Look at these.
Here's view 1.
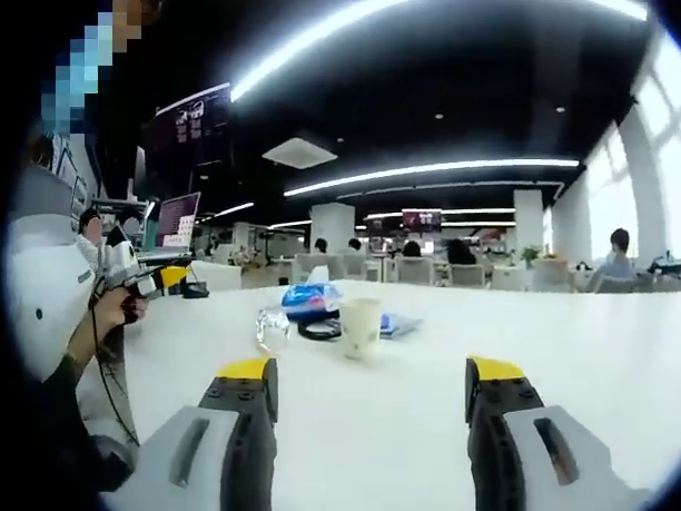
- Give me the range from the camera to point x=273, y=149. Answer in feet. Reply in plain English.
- Close to 12.2 feet.
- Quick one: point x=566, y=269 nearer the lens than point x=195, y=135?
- No.
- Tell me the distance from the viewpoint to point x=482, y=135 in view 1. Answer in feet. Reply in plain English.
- Depth: 9.1 feet.
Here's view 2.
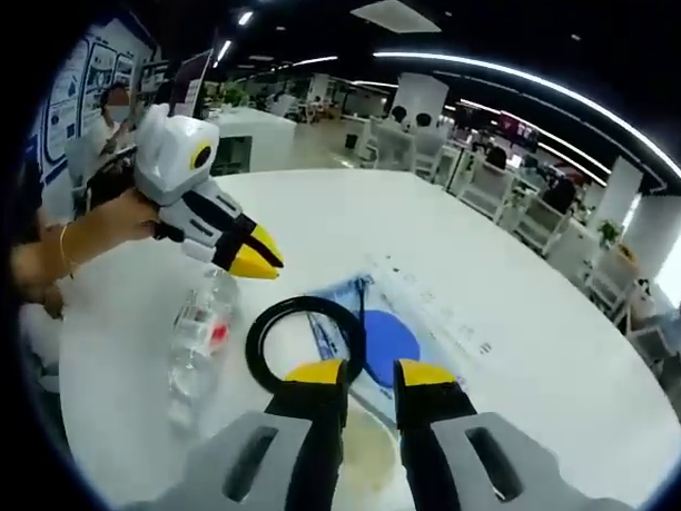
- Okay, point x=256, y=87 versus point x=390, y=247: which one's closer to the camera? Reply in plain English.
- Point x=390, y=247 is closer.
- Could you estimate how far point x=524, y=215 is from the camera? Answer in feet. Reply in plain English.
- 6.5 feet or so.
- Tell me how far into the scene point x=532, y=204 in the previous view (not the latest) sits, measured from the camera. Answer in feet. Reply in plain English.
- I'd estimate 13.2 feet.
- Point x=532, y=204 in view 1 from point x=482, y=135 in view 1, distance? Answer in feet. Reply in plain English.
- Looks like 8.7 feet.
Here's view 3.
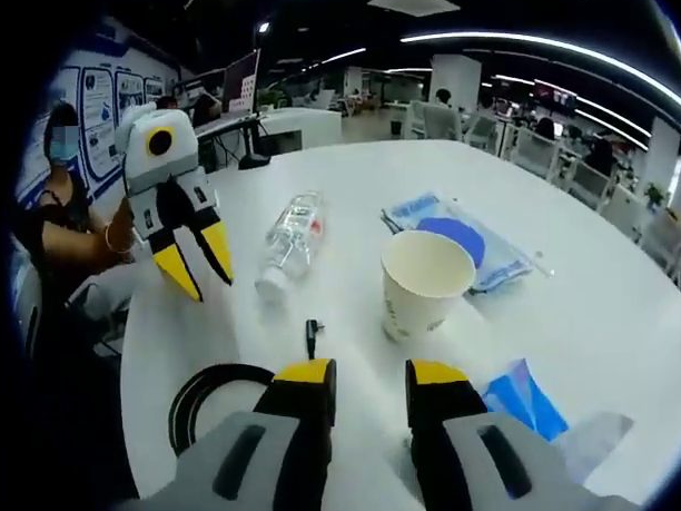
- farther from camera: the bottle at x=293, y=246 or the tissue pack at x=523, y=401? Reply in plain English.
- The bottle, by depth.
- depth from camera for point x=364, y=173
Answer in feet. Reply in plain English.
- About 1.8 feet.
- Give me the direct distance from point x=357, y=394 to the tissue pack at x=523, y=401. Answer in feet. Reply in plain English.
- I'd say 0.4 feet.
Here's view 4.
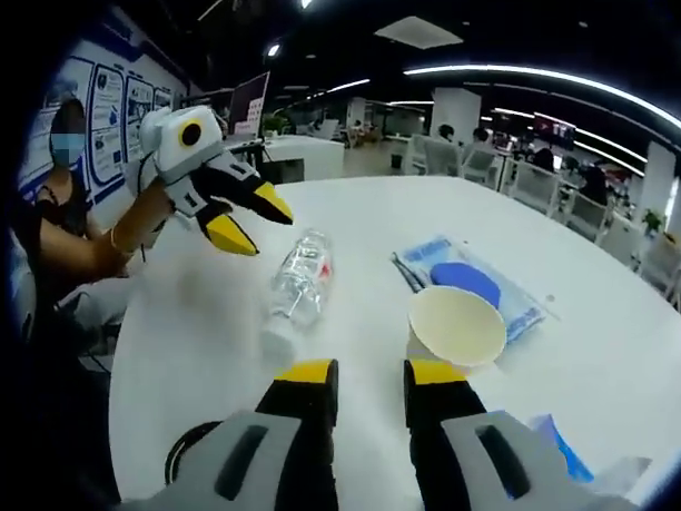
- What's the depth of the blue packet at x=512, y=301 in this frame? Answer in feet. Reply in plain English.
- Around 0.8 feet.
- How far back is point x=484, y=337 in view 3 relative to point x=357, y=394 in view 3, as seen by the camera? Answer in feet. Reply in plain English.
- Around 0.1 feet deeper.
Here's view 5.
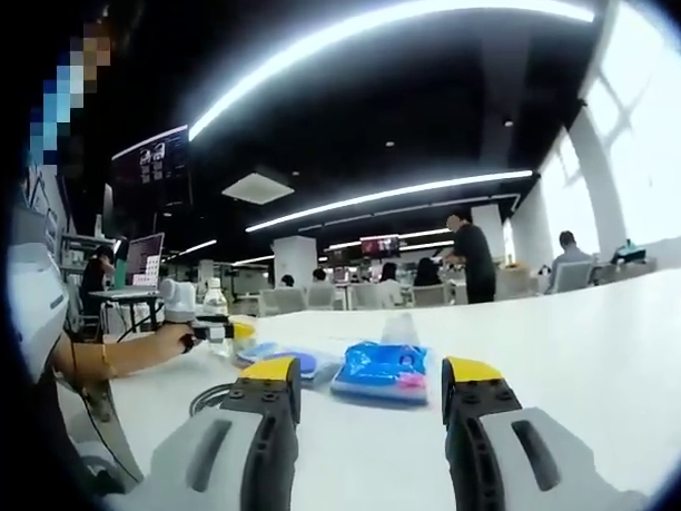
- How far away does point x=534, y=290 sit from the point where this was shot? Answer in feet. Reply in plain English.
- 7.3 feet, roughly.
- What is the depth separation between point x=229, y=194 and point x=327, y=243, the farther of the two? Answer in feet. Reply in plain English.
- 5.8 feet behind.
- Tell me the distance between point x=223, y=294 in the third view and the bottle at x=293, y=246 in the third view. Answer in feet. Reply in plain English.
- It comes to 0.3 feet.
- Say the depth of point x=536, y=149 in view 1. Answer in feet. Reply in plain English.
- Maybe 8.7 feet.
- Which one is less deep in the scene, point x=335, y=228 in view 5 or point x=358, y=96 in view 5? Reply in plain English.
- The nearer one is point x=358, y=96 in view 5.
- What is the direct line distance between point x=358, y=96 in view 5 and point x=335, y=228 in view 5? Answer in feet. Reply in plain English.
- Roughly 11.4 feet.
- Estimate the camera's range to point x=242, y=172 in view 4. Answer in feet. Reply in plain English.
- 0.7 feet or so.
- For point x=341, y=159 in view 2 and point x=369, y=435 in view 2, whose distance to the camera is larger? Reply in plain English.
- Point x=341, y=159 in view 2 sits farther back.
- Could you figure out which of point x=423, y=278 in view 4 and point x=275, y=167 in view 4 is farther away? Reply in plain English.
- I think point x=275, y=167 in view 4.
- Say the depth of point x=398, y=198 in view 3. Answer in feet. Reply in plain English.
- Roughly 1.4 feet.
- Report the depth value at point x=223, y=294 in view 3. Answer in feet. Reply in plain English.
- Estimated at 0.8 feet.
